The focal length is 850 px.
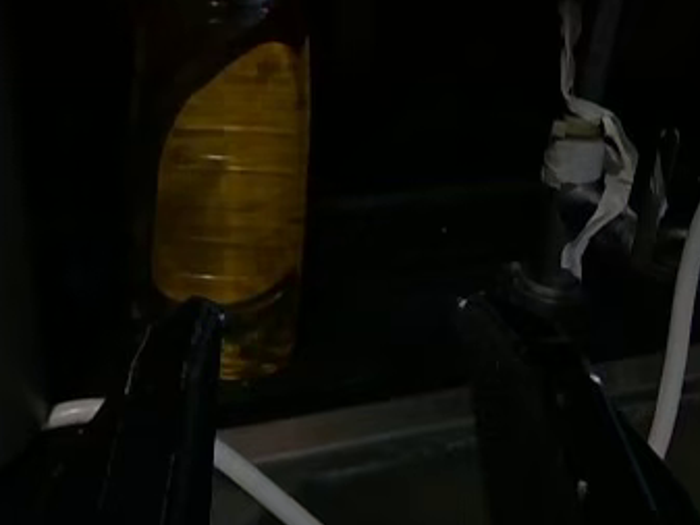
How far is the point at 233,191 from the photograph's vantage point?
1.259ft

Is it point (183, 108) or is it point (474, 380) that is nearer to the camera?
point (474, 380)

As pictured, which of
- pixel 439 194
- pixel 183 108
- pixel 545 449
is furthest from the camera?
pixel 439 194

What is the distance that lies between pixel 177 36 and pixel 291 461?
0.20m

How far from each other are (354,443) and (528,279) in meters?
0.15

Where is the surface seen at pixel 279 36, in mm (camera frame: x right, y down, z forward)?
(-30, -98, 355)

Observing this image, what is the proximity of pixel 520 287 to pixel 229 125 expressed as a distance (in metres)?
0.21

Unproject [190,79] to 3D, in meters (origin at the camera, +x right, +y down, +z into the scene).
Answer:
(-0.069, -0.079, 0.356)

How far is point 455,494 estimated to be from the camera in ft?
1.42

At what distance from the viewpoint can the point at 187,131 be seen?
0.37m

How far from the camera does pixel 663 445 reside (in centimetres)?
45.7

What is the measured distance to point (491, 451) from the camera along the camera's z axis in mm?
94

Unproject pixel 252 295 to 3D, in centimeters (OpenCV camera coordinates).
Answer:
(-4.8, 1.6, 40.7)

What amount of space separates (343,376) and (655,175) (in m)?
0.18

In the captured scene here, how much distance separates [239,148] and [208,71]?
0.127ft

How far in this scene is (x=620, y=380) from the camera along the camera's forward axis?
1.528ft

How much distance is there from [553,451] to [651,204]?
14.45 inches

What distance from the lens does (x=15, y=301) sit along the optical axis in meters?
0.32

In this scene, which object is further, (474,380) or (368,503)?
(368,503)

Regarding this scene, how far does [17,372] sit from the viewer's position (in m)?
0.33

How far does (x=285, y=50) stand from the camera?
0.36m

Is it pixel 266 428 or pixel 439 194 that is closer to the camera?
pixel 266 428

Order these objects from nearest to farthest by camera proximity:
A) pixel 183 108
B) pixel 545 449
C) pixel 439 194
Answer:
1. pixel 545 449
2. pixel 183 108
3. pixel 439 194
